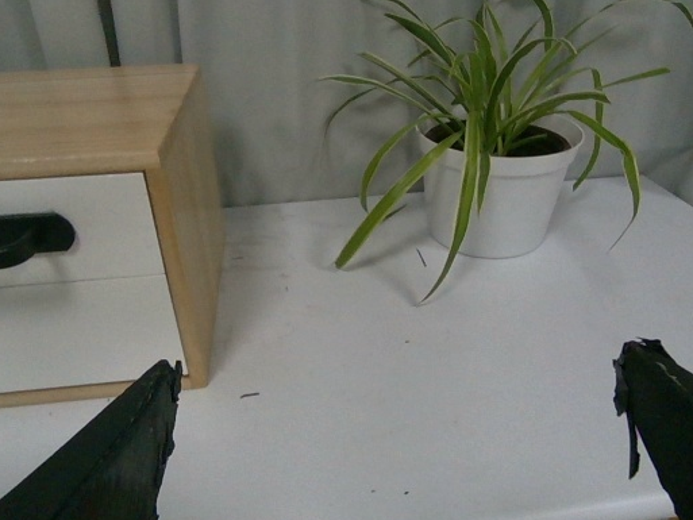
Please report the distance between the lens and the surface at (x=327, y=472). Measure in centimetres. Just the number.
38.5
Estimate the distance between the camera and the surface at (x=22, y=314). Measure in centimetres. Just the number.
38.4
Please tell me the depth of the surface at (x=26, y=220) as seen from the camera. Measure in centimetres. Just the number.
34.0
